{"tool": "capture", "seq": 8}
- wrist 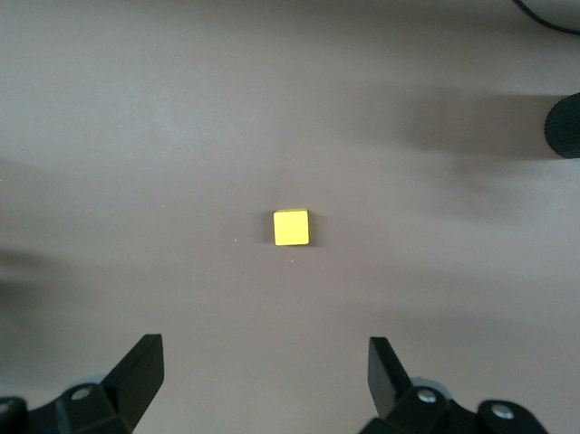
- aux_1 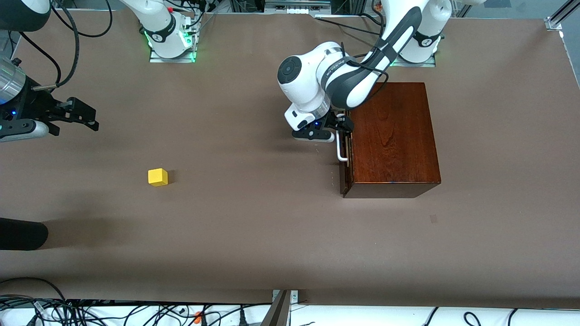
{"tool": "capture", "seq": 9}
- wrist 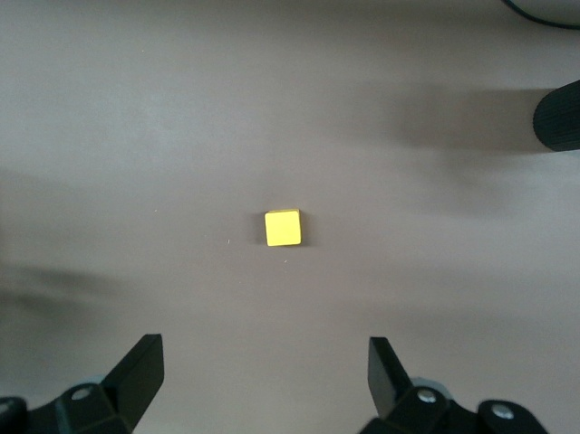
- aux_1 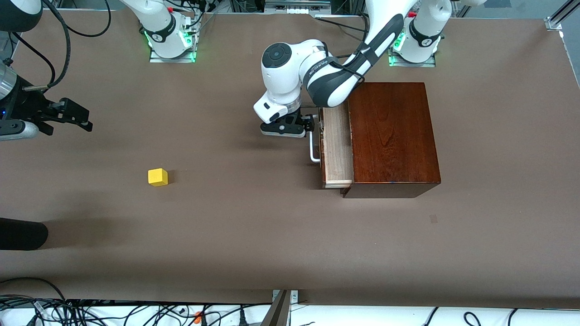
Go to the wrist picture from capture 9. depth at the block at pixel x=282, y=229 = 51.9 centimetres.
